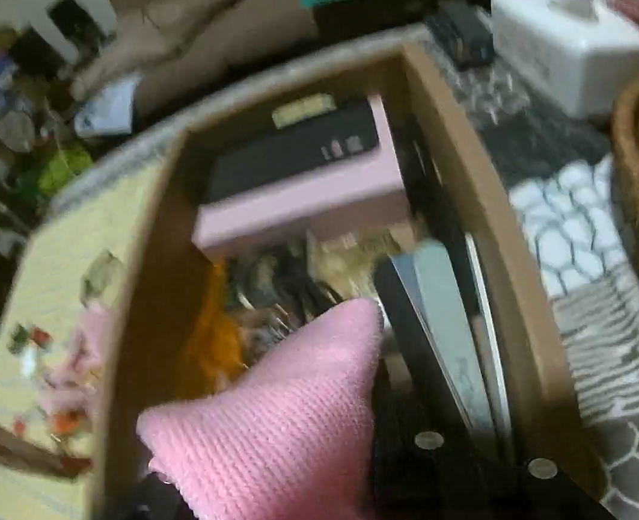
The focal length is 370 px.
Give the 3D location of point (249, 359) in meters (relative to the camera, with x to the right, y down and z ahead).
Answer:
(-0.049, 0.068, 0.247)

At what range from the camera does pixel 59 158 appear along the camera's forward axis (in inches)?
46.20

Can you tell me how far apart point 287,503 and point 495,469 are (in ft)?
0.156

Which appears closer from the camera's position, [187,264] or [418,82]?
[418,82]

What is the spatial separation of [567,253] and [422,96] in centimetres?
15.2

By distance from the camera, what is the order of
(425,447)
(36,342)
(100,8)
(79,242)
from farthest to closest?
(100,8)
(79,242)
(36,342)
(425,447)

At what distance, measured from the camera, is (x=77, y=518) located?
231 millimetres

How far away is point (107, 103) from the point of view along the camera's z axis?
38.54 inches

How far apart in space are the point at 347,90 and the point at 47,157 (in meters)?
1.511

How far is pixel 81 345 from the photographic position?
31.2cm

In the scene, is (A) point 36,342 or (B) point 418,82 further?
(A) point 36,342

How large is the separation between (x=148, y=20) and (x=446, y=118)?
123.7 cm

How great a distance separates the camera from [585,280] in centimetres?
19.9

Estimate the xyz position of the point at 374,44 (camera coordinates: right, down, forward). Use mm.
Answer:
(75, -322, 482)

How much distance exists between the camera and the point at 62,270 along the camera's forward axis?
465mm

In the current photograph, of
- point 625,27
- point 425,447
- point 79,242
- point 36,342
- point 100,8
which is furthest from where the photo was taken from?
point 100,8

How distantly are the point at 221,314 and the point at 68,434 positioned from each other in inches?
9.23

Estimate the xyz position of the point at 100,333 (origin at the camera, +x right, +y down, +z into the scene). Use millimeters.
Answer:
(-206, 66, 298)

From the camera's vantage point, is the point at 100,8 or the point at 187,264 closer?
the point at 187,264

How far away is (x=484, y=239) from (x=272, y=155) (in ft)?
0.678

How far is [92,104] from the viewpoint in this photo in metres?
1.013

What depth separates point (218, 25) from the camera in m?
0.950

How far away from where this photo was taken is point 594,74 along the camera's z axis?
21.1cm
